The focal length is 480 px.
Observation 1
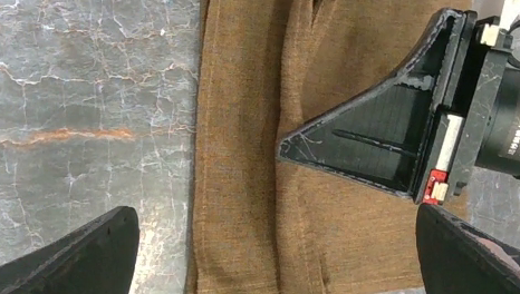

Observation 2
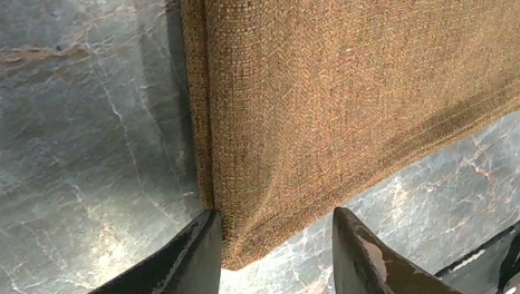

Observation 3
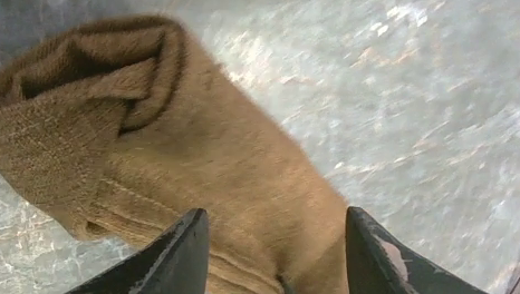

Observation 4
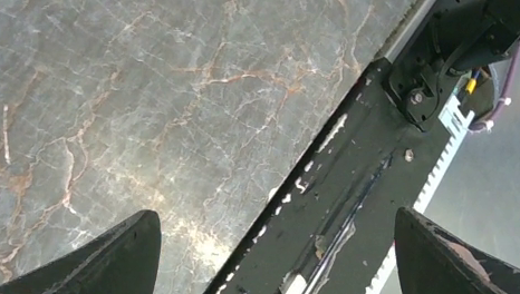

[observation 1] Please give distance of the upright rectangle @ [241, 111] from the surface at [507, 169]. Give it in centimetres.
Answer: Roughly 16.1 centimetres.
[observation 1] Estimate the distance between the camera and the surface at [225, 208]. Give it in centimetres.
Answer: That's 31.1 centimetres.
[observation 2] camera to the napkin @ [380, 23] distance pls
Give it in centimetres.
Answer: It's about 16.0 centimetres away.
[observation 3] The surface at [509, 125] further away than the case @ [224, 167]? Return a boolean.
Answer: True
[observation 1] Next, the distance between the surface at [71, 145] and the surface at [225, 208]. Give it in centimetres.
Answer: Roughly 10.1 centimetres in a straight line.
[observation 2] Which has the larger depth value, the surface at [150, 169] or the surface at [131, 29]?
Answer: It would be the surface at [150, 169].
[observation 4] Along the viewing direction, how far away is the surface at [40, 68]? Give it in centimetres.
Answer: The camera is 29.3 centimetres from the surface at [40, 68].
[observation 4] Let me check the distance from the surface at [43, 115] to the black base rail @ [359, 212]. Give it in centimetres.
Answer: Roughly 25.6 centimetres.
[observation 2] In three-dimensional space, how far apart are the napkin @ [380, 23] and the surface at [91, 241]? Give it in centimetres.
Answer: Roughly 11.5 centimetres in a straight line.
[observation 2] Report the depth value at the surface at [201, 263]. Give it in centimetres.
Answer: About 10.7 centimetres from the camera.
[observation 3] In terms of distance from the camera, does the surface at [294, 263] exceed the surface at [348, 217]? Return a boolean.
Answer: True
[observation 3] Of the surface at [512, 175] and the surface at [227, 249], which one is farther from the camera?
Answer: The farther one is the surface at [512, 175].
